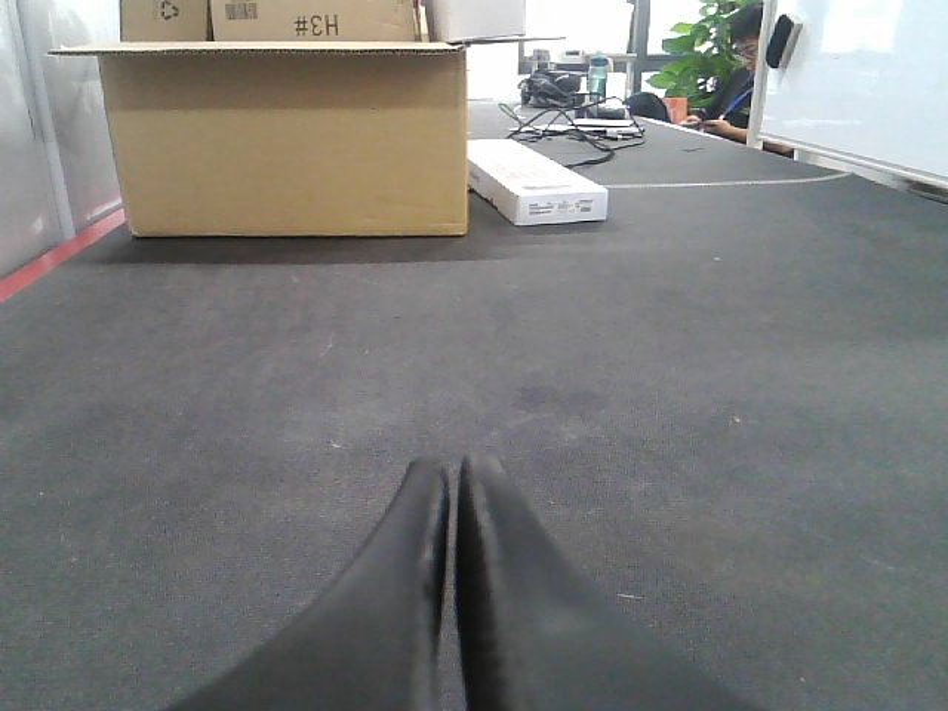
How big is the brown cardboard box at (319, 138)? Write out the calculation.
Physical span ≈ 43.8 cm
Endpoints: (113, 139), (466, 138)
Apparent span = √((466 - 113)² + (139 - 138)²) = 353 px
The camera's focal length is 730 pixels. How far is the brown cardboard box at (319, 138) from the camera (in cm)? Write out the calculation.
Distance from the camera = focal length × physical span / apparent span = 730 × 43.8 / 353 = 90.6 cm
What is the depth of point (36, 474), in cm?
45.4
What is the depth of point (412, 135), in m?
0.931
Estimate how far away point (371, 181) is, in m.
0.952
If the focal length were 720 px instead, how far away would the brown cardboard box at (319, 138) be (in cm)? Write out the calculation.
Distance from the camera = focal length × physical span / apparent span = 720 × 43.8 / 353 = 89.3 cm
